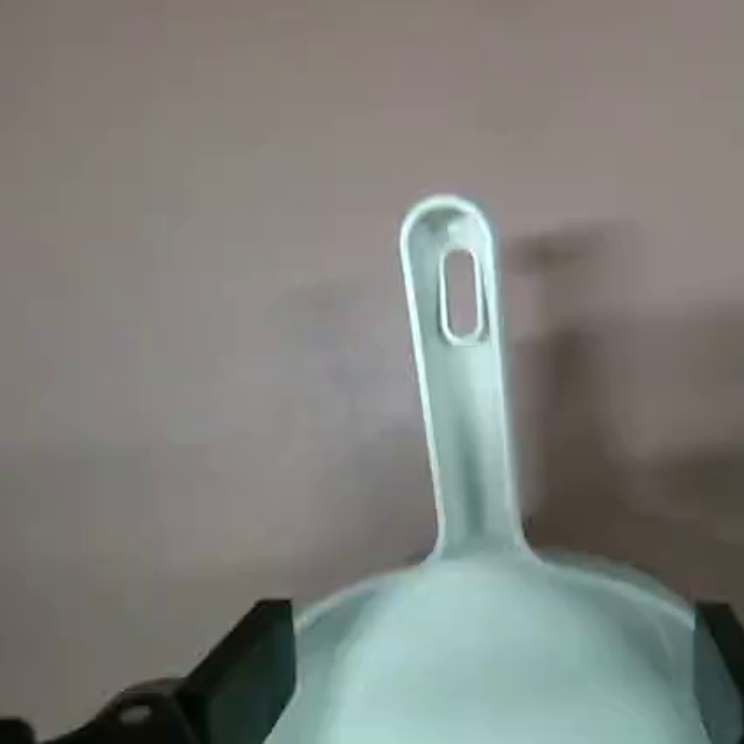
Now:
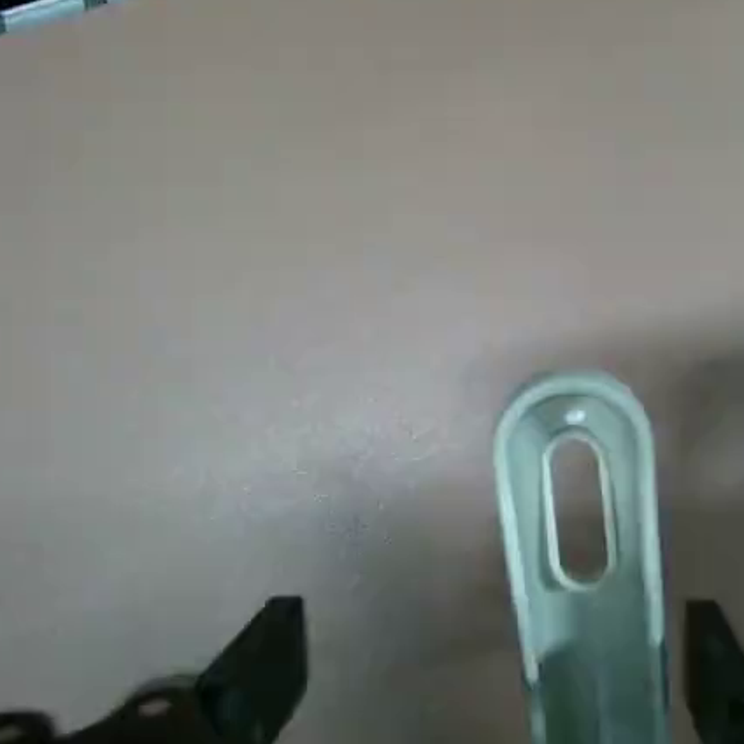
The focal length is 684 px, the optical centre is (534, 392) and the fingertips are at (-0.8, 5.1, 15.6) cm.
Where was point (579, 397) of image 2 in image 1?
[458, 218]
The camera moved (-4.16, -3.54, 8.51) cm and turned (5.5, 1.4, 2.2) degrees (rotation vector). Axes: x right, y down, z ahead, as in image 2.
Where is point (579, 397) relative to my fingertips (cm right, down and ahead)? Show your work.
In image 1: (458, 218)
Lens distortion: small
Corrected for the turn = (458, 218) rotated by (-5.5, -1.4, -2.2) degrees = (437, 289)
Disparity in x = 437 - 579 = -142 px
Pixels from centre = 437 - 534 = -97 px
Depth = (focal length × move right - pixels from centre × move ahead) / disparity = (684 × (-4.16) - (-97) × 8.51) / (-142) = (-2845.44 - (-825.47)) / (-142) = -2019.97 / (-142) = 14.2 cm
Right of the camera = (x - centre x) × depth / focal length = (579 - 534) × 14.2 / 684 = 0.9 cm
Down from the camera = (y - centre y) × depth / focal length = (397 - 392) × 14.2 / 684 = 0.1 cm
From the fingertips = (right, down, depth) - fingertips = (0.9, 0.1, 14.2) - (-0.8, 5.1, 15.6) = (1.7, -5.0, -1.4) cm
If I closed now, would that point be between the fingertips? no
